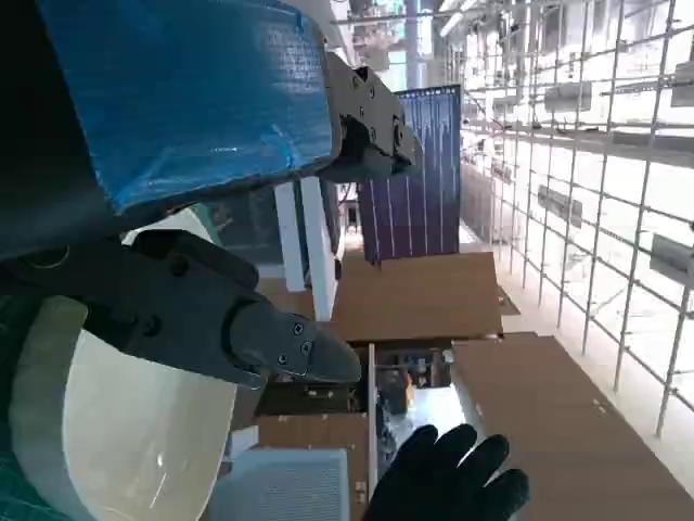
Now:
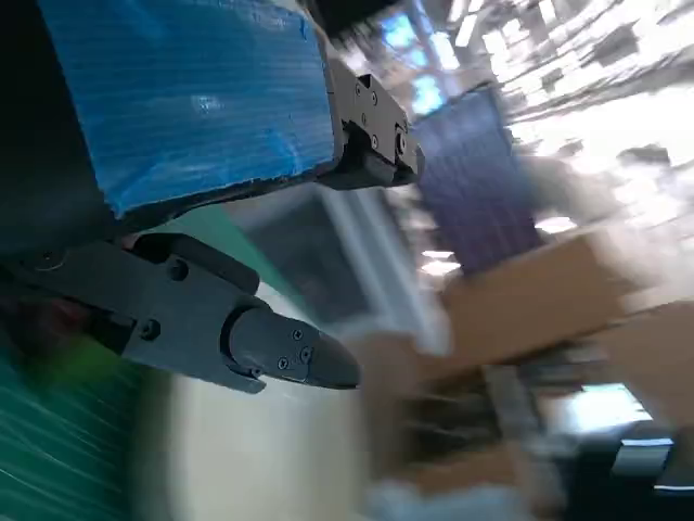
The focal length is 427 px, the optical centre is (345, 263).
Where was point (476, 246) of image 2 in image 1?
[399, 235]
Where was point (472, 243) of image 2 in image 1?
[394, 230]
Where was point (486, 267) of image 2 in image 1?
[401, 257]
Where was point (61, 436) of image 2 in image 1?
out of view
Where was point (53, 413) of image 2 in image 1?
out of view
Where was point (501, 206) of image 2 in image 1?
[432, 206]
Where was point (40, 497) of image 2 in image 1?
out of view
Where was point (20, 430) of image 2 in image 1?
out of view
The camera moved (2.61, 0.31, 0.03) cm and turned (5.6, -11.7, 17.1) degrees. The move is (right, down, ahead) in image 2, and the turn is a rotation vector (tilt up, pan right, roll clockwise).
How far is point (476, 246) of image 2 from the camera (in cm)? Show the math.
Same point in image 1: (399, 235)
Lens distortion: small
With the camera's turn undone = (399, 235) rotated by (-5.6, 11.7, -17.1) degrees = (485, 247)
Disparity in x = 485 − 476 = 9 px, too small to triangulate
Depth by eye ≈ 154.5 cm
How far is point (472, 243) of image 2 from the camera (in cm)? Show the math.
Same point in image 1: (394, 230)
Lens distortion: small
With the camera's turn undone = (394, 230) rotated by (-5.6, 11.7, -17.1) degrees = (478, 244)
Disparity in x = 478 − 472 = 6 px, too small to triangulate
Depth by eye ≈ 154.5 cm
